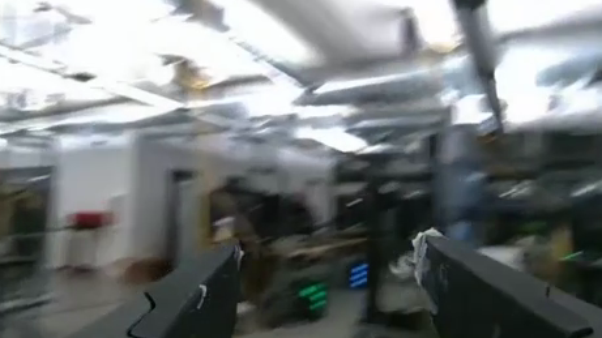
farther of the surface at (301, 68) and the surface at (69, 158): the surface at (69, 158)
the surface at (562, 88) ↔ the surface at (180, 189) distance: 15.9 ft
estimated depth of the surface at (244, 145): 19.0 ft
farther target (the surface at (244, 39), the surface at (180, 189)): the surface at (180, 189)
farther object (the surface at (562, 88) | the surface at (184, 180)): the surface at (184, 180)
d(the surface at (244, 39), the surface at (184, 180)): 9.1 ft
